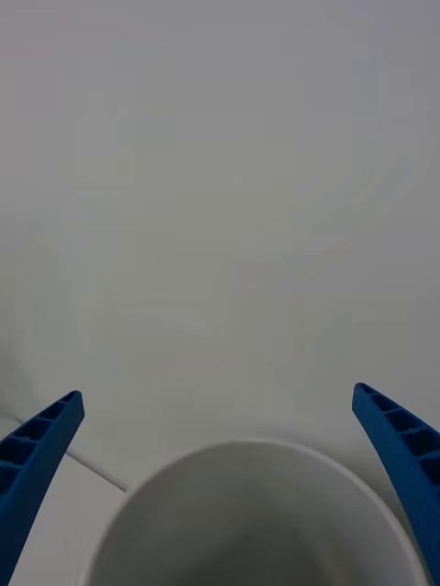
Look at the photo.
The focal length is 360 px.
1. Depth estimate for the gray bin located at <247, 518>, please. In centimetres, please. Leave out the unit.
33.3
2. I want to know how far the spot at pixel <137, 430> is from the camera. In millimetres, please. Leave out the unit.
470
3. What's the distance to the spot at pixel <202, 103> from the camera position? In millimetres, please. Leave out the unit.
271
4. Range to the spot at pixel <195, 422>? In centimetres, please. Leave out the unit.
39.8
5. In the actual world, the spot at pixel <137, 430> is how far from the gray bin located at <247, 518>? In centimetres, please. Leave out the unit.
19.3
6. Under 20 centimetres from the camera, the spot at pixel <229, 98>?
no
